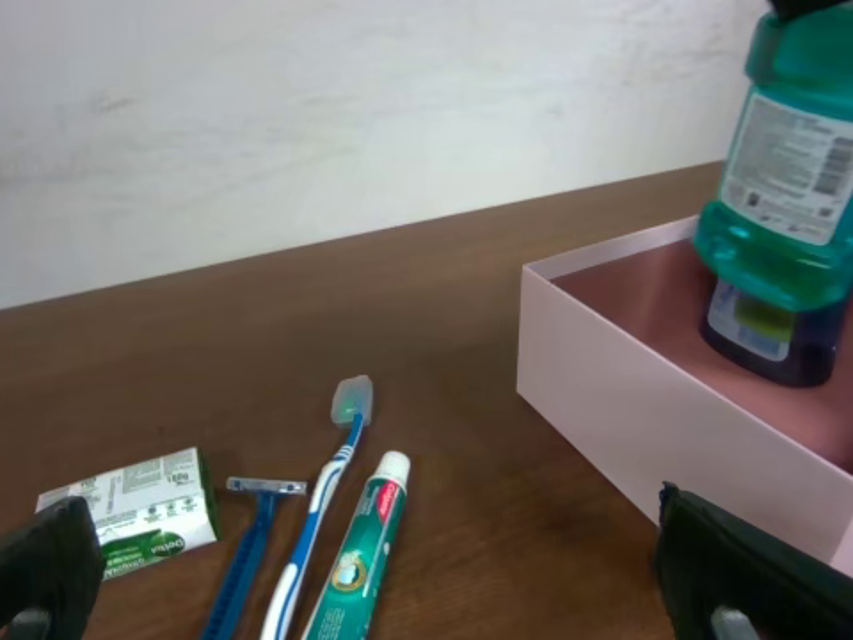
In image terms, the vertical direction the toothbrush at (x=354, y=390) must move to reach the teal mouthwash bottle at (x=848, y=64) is up.
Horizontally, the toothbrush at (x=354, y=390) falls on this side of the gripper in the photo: left
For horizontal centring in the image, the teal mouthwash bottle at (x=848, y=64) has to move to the left.
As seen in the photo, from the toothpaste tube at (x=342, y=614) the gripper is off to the right.
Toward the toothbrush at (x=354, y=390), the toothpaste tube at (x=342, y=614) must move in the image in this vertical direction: up.
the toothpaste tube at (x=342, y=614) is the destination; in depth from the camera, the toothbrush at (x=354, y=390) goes closer
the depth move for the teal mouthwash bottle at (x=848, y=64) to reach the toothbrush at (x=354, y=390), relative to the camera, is farther
